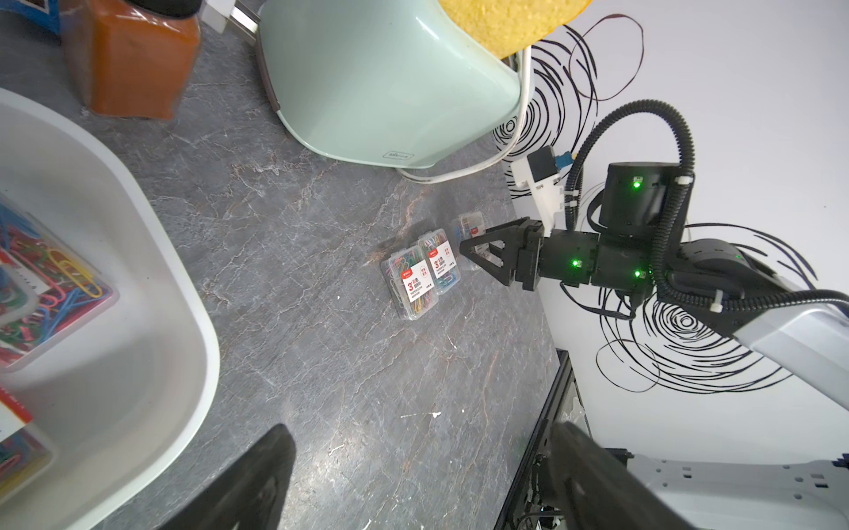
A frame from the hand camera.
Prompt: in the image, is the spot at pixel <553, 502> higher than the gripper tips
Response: No.

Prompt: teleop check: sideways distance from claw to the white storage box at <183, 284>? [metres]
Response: Left by 0.116 metres.

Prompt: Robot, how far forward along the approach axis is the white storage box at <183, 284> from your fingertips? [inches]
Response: 2.5 inches.

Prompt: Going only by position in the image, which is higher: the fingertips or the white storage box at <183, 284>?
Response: The white storage box at <183, 284>.

